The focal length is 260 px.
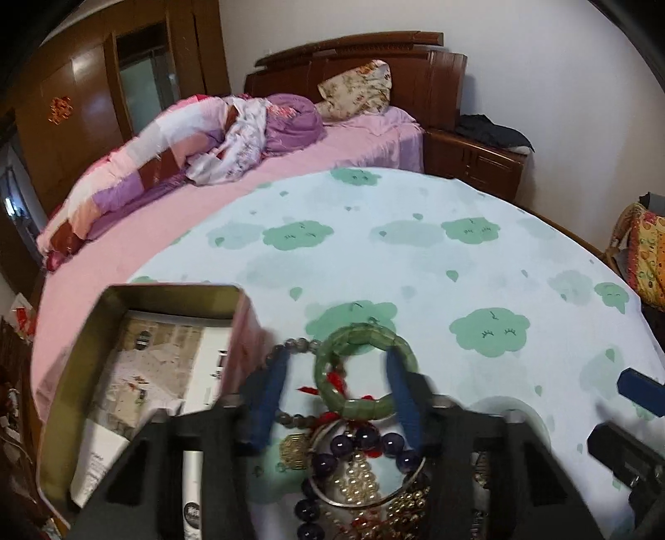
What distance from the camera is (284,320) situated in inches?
7.30

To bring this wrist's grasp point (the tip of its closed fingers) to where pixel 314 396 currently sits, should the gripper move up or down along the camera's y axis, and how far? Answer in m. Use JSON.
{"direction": "down", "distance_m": 0.032}

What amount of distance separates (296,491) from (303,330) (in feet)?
0.358

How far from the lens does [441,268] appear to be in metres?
0.204

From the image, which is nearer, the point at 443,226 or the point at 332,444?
the point at 332,444

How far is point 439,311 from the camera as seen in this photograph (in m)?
0.177

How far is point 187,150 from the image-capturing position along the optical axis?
72.5 centimetres

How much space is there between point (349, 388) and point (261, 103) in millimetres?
1151

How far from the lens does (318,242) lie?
0.237 metres

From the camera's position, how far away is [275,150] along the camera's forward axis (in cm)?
86.3

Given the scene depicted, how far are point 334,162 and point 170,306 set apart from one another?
0.768 metres

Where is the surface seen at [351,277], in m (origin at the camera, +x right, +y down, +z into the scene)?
(0.014, -0.007, 0.207)

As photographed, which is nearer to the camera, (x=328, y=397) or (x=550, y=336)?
(x=328, y=397)

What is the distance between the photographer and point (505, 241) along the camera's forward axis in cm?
21.6

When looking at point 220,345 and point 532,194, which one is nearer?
point 220,345

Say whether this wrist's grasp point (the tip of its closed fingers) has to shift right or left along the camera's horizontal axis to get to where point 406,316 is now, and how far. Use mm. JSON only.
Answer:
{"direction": "right", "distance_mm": 52}

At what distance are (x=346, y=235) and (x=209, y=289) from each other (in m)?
0.136

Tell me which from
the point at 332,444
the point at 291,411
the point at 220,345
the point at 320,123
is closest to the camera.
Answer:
the point at 332,444

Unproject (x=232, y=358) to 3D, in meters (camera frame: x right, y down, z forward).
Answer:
(-0.054, 0.038, 0.123)

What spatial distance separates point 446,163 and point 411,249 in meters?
1.134

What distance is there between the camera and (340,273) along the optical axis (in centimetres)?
21.0

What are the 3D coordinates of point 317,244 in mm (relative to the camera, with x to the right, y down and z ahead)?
(-16, -39, 235)

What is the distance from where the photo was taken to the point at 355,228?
247 mm

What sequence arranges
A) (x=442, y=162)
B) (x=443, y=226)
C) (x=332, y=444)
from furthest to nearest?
(x=442, y=162)
(x=443, y=226)
(x=332, y=444)

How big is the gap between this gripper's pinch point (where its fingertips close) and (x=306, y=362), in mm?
39

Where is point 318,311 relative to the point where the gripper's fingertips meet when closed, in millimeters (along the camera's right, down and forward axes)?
(-12, -16, 57)

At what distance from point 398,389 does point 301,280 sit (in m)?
0.136
